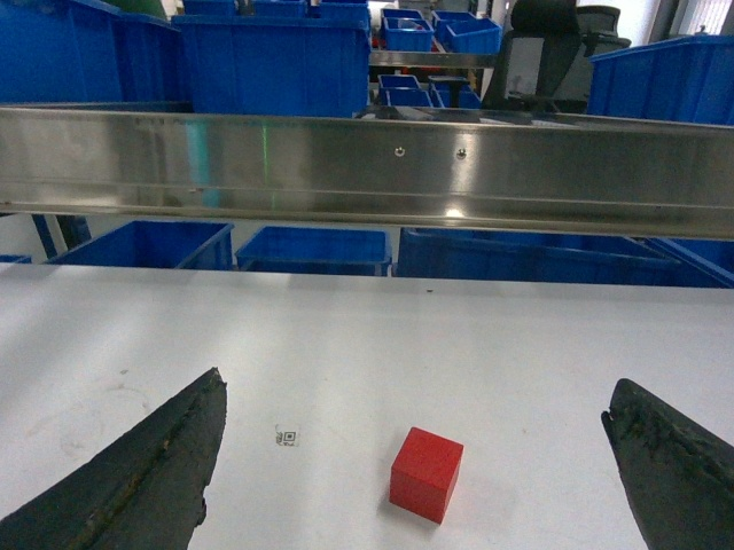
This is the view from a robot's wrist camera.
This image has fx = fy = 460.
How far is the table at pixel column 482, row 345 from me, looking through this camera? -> 0.440 m
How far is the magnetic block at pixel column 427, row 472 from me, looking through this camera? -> 0.274 m
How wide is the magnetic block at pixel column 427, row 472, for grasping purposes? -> 0.037 m
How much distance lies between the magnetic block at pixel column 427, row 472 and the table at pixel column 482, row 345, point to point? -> 0.188 m
